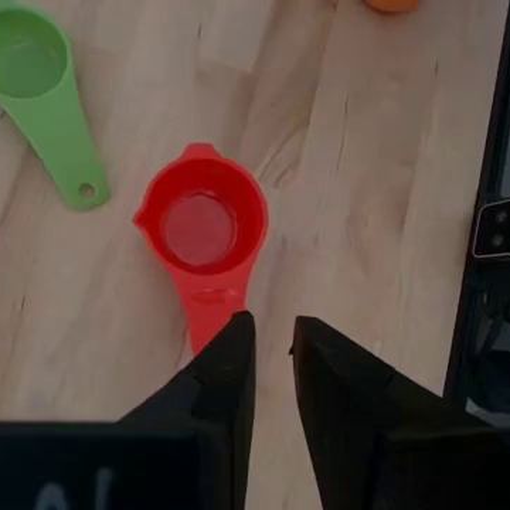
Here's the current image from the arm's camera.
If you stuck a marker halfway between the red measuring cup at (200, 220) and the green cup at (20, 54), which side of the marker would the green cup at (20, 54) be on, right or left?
left
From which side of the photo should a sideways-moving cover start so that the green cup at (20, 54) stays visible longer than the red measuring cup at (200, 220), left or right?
right
